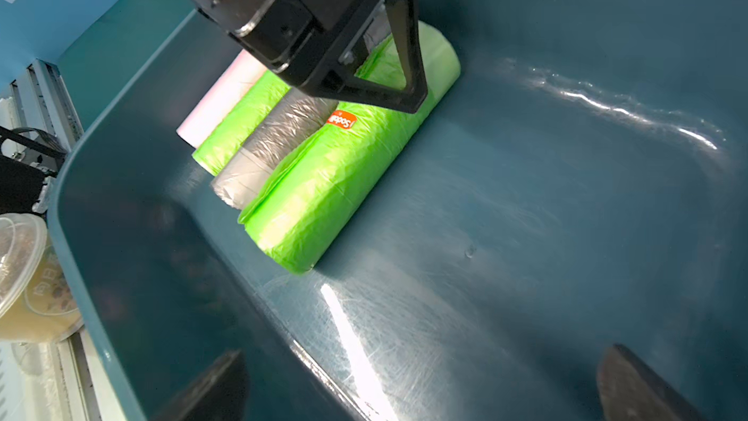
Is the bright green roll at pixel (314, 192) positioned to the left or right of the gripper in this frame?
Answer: left
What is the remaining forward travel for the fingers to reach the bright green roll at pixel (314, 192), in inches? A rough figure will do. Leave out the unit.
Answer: 4
